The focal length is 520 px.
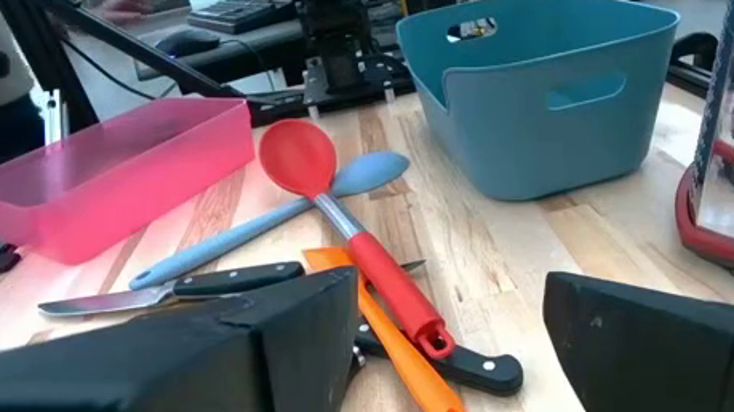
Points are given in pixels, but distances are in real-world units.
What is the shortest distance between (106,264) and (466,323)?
1.113 ft

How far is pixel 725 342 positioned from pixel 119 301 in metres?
0.422

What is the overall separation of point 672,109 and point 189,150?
0.502 m

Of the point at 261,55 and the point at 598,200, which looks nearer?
the point at 598,200

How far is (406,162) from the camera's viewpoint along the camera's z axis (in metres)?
0.530

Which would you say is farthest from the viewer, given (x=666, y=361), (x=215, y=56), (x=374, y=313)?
(x=215, y=56)

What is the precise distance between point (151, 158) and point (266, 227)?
0.491 ft

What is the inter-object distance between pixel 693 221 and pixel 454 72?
0.183 metres

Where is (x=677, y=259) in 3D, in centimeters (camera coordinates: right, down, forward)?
(19.8, 3.4, 31.4)

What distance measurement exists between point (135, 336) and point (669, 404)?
0.069 metres

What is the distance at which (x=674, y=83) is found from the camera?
0.551 m

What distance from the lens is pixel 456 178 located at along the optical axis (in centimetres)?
47.6

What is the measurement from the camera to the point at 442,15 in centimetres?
58.5

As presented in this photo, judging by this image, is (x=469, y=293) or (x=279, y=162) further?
(x=279, y=162)

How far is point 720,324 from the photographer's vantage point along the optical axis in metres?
0.060

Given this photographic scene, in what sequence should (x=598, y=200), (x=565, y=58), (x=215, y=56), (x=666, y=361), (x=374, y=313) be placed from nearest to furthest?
1. (x=666, y=361)
2. (x=374, y=313)
3. (x=565, y=58)
4. (x=598, y=200)
5. (x=215, y=56)

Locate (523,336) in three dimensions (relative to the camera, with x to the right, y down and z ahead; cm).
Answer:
(9.0, 7.5, 29.1)

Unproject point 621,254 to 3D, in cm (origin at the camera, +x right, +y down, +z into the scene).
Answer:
(17.0, 3.3, 33.2)

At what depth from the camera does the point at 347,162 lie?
567 mm

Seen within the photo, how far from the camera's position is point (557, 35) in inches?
21.40

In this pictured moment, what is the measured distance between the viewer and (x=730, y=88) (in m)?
0.261

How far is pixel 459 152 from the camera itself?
16.30 inches

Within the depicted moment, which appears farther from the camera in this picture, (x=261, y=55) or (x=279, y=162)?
(x=261, y=55)
